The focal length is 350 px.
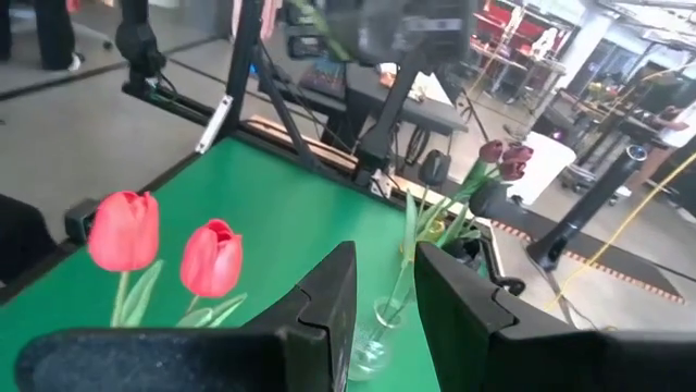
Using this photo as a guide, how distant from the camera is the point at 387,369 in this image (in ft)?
1.785

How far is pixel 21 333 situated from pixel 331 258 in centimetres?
51.1

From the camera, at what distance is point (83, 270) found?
488 mm

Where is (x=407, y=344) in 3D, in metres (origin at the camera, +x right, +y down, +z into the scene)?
(0.093, 0.246, 0.594)

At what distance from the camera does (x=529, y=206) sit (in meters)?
3.577

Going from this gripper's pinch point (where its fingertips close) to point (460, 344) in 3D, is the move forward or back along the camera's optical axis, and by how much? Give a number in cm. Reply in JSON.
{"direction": "back", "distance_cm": 3.8}

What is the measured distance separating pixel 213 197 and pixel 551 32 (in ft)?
17.633

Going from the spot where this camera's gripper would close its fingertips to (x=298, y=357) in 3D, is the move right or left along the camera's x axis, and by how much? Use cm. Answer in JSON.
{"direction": "left", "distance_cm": 1.7}

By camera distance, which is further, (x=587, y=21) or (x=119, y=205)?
(x=587, y=21)

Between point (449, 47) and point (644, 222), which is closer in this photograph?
point (449, 47)

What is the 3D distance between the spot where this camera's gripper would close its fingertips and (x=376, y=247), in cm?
66.6

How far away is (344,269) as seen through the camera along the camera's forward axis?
82 mm

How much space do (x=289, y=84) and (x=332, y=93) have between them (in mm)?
149

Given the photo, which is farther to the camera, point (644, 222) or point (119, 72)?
point (644, 222)

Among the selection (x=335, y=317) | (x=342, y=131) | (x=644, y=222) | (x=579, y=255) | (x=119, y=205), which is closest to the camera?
(x=335, y=317)

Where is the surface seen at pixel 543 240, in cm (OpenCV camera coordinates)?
(151.5, 32.6, 278.3)

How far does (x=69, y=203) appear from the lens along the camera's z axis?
156.4cm

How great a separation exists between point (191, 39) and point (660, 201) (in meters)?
6.768

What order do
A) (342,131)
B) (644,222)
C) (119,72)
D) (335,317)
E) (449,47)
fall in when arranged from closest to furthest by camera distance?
(335,317) → (449,47) → (342,131) → (119,72) → (644,222)

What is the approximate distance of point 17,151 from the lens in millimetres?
1696

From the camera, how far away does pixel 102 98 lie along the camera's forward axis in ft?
7.557

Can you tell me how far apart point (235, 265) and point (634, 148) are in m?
2.916

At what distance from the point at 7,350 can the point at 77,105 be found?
90.99 inches

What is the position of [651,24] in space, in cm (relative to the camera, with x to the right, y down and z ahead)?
(359.9, -209.7, 419.3)

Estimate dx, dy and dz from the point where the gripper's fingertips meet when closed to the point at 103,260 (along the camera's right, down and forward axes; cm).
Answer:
(-14.4, 1.5, 7.8)

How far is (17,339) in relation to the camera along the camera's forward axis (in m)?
0.399

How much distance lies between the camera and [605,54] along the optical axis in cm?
448.4
